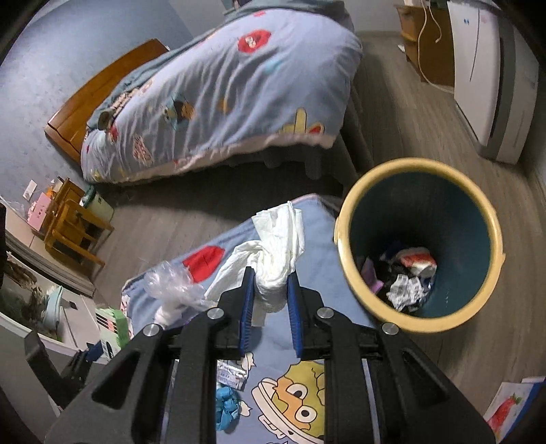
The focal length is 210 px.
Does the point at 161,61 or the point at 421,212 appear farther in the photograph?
the point at 161,61

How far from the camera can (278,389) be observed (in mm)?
215

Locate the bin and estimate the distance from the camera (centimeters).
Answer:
(419, 239), 37.9 centimeters

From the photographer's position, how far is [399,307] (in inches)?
13.15

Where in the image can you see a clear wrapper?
(170, 279)

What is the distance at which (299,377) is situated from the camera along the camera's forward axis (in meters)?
0.215

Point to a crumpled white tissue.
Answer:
(276,246)

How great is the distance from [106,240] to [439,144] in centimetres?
192.6

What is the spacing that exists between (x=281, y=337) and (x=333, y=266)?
0.120m

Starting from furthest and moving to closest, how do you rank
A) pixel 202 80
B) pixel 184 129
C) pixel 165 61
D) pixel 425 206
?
pixel 165 61 > pixel 184 129 > pixel 202 80 > pixel 425 206

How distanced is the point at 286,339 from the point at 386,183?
0.279 meters

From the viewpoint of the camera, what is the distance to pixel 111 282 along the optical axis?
2.908ft

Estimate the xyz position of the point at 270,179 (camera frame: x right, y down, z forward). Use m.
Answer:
(0.001, -0.161, 0.757)

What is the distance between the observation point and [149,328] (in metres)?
0.061

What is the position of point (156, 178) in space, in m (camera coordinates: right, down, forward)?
(-0.581, -0.230, 0.944)

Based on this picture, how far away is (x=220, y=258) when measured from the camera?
1.174 ft

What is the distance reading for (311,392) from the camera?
0.198m

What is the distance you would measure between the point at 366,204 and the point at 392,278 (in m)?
0.184

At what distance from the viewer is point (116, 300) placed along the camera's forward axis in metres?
0.797

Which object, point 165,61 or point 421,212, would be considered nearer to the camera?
point 421,212
